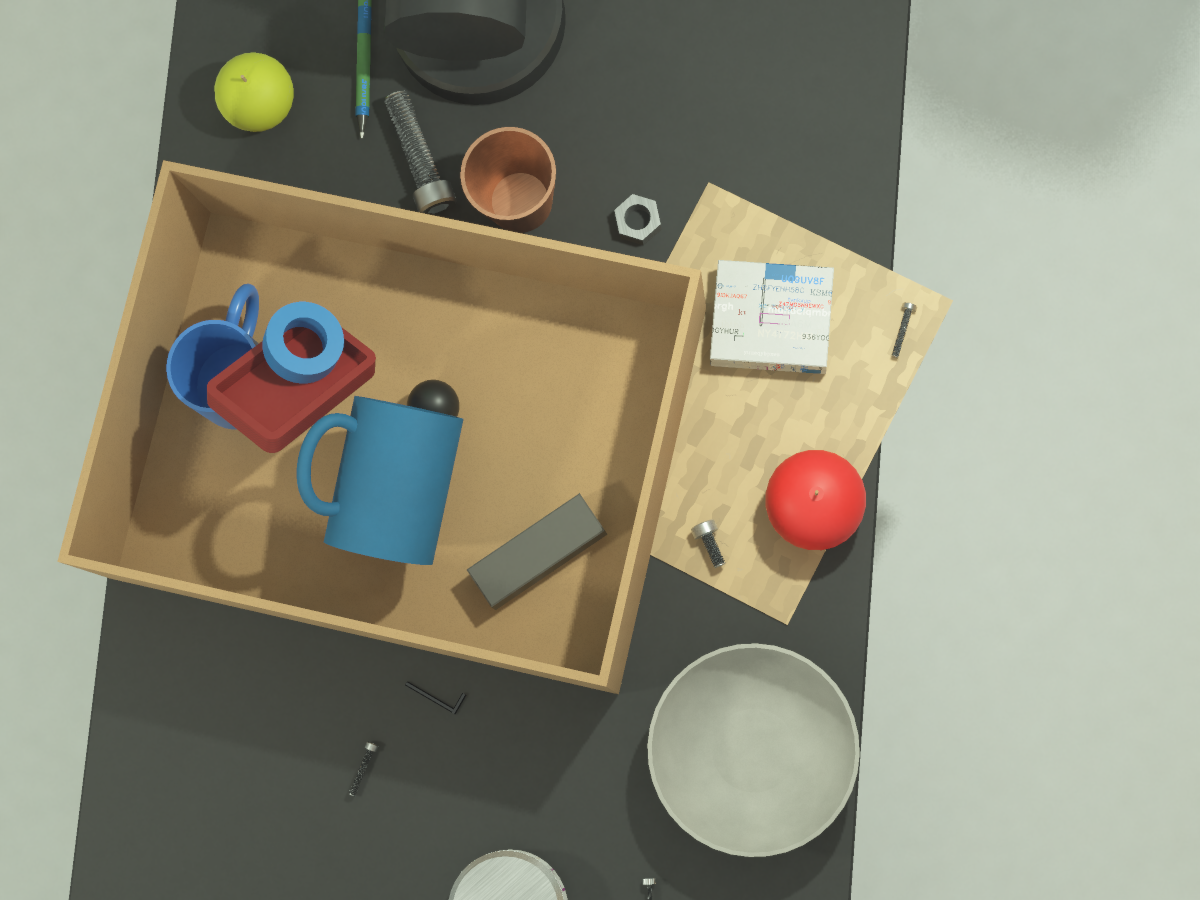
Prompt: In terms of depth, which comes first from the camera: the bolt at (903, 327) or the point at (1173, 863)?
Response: the bolt at (903, 327)

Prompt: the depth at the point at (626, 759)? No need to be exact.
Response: 1.6 m

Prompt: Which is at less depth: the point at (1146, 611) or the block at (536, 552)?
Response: the block at (536, 552)

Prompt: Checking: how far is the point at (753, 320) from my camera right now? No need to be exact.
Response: 1.6 m

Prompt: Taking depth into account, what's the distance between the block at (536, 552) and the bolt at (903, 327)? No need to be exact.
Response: 0.3 m

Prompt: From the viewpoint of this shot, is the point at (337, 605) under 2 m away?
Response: yes

